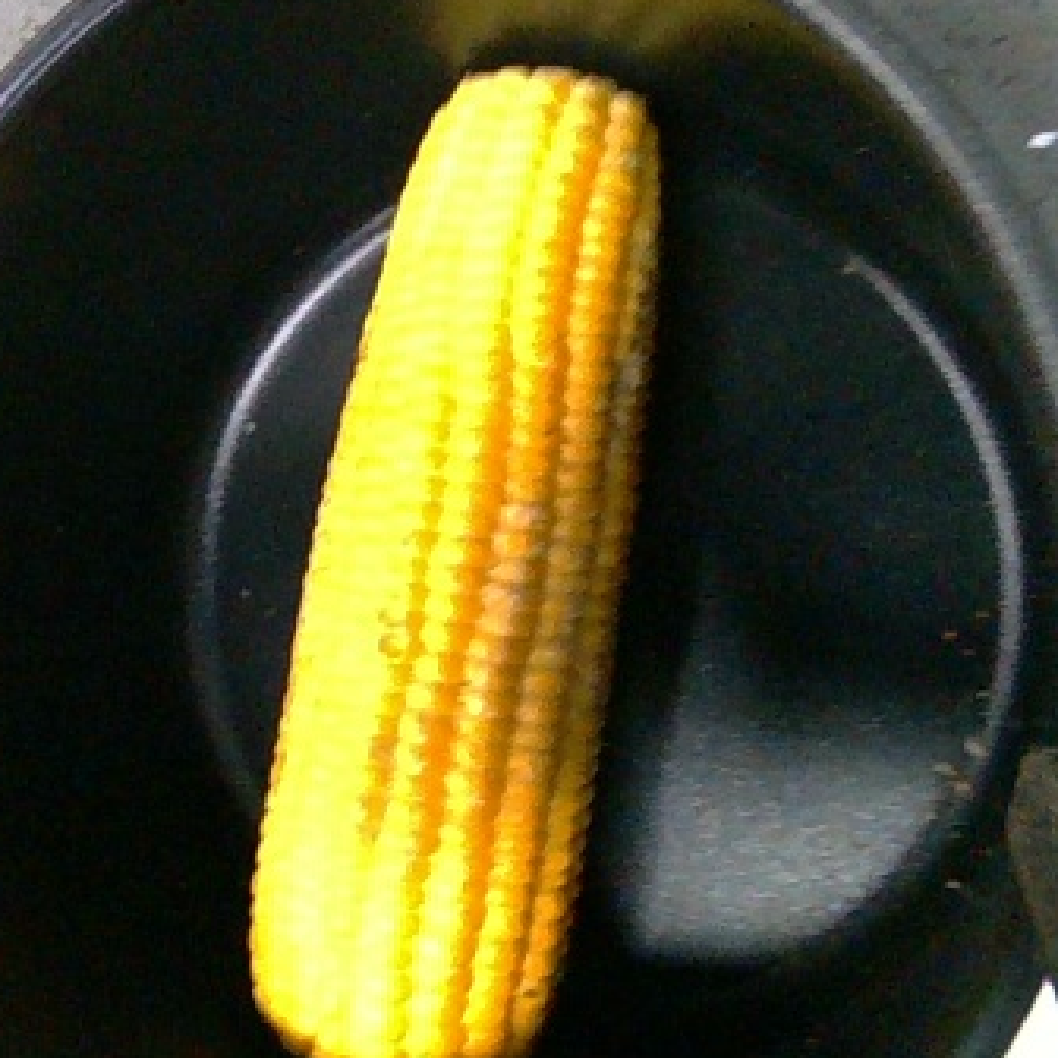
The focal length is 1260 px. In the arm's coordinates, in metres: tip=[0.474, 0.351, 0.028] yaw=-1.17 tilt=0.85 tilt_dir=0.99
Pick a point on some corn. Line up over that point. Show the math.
Corn: at (414, 889)
Spot straight below the gripper: (786, 738)
Gap right in the image ≈ -0.043 m
Gap up in the image ≈ -0.021 m
Image right, in the arm's axes = (cos(yaw), sin(yaw)) = (cos(-1.17), sin(-1.17)) = (0.390, -0.921)
Image up, in the arm's axes = (-sin(yaw), cos(yaw)) = (0.921, 0.390)
Move = gap right × image right + gap up × image up = -0.043 × (0.390, -0.921) + (-0.021) × (0.921, 0.390) = (-0.036, 0.031) m
Target = tip + move = (0.474, 0.351) + (-0.036, 0.031) = (0.438, 0.382) m
Distance to move = √((-0.036)² + 0.031²) = 0.048 m
Lined up to begin with (within 0.02 m)? 0.048 ≥ 0.02, so no
